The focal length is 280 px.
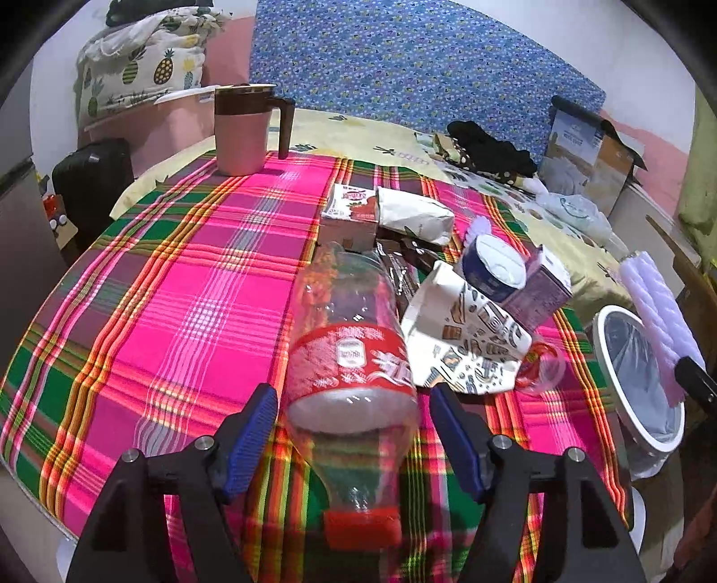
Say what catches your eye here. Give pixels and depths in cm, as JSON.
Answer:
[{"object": "empty plastic bottle", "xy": [352, 354], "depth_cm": 10.7}, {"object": "desk", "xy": [179, 287], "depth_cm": 18.4}]

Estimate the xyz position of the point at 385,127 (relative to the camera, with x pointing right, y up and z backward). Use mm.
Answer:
(138, 875, -1072)

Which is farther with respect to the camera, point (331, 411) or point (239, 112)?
point (239, 112)

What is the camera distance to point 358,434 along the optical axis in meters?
0.092

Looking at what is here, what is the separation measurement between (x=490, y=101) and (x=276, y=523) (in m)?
1.621

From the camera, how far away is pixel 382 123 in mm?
1102

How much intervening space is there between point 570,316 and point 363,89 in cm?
134.2

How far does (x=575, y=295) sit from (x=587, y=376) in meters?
0.530

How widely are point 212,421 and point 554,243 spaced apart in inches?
33.65

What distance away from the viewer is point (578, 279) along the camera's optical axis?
21.90 inches

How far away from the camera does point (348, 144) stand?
80.0 cm

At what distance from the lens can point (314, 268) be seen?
15.7 centimetres

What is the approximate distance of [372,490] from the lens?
85mm

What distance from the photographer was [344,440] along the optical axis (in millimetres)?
92

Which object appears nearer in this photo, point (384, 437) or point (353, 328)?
point (384, 437)

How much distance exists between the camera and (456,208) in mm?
374

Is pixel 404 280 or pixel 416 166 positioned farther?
pixel 416 166

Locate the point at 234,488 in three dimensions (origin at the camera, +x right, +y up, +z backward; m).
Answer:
(-0.035, -0.050, -0.062)
